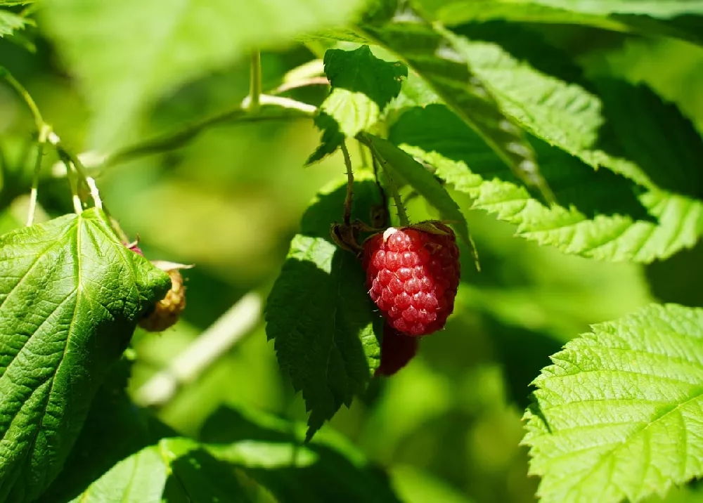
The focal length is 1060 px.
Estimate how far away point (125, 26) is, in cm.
13.6
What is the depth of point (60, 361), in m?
0.176
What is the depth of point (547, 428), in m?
0.183
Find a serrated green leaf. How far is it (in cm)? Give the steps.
Location: (325, 308)
Edges: (310, 437), (333, 184)
Span in the image = √((333 − 310)² + (437 − 184)²) = 254 px
True span ≈ 4.6 cm
Depth = focal length × true span / span in the image = 1060 × 4.6 / 254 = 19.2 cm
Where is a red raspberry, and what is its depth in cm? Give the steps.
Location: (413, 275)
Edges: (408, 227), (420, 334)
Span in the image = √((420 − 408)² + (334 − 227)²) = 108 px
True span ≈ 1.9 cm
Depth = focal length × true span / span in the image = 1060 × 1.9 / 108 = 18.6 cm
